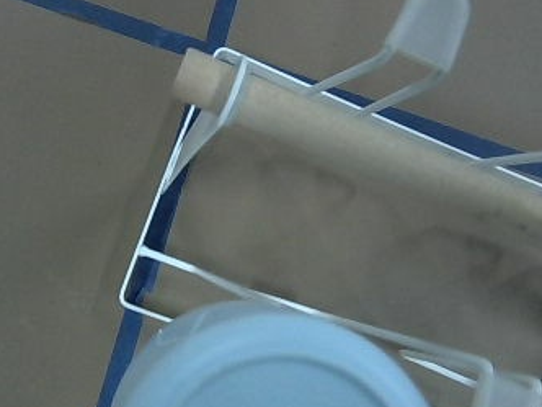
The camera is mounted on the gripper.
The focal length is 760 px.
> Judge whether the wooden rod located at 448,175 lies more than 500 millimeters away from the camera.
No.
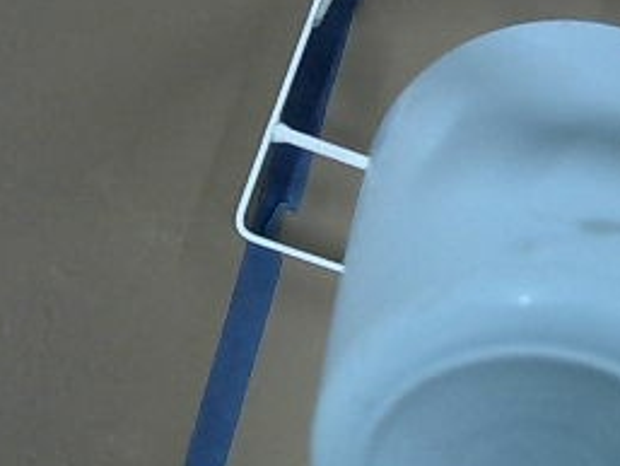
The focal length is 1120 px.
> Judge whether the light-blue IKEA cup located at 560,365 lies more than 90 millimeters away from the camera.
Yes.
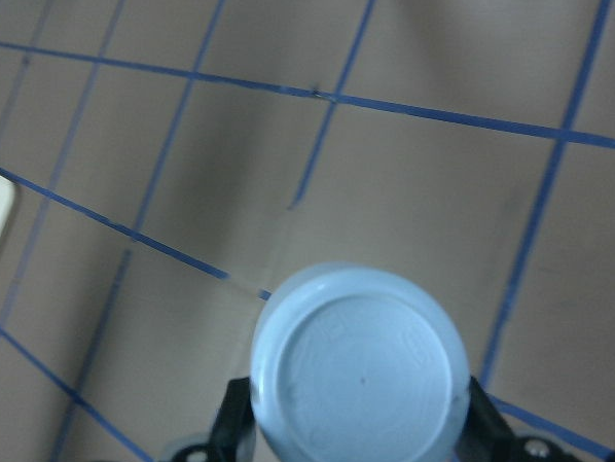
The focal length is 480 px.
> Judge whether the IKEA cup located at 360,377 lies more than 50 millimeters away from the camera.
Yes.
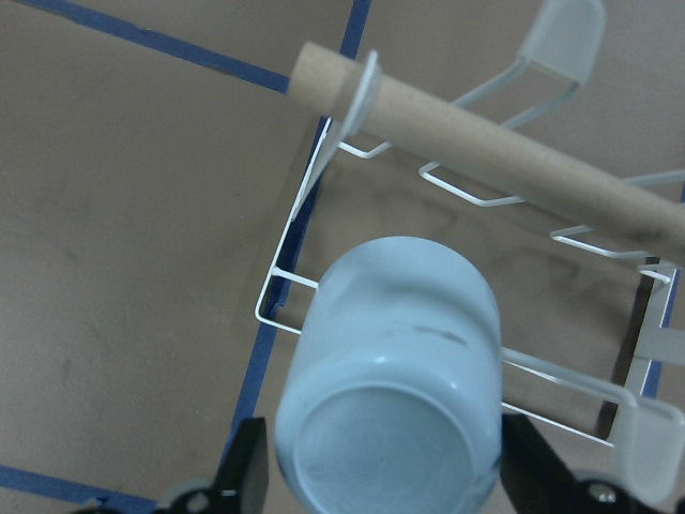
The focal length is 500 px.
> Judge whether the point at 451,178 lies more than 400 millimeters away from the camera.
No.
